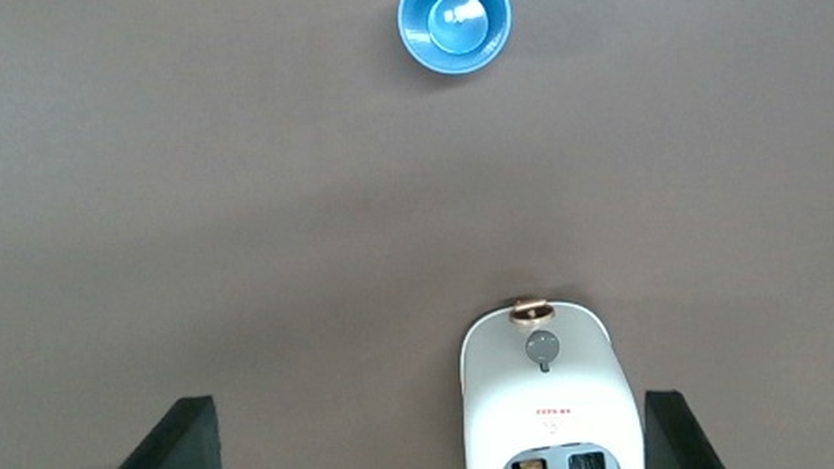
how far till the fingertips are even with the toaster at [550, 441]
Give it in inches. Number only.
13
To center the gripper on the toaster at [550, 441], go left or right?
right
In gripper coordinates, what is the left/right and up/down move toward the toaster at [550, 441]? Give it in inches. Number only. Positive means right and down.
2, 7
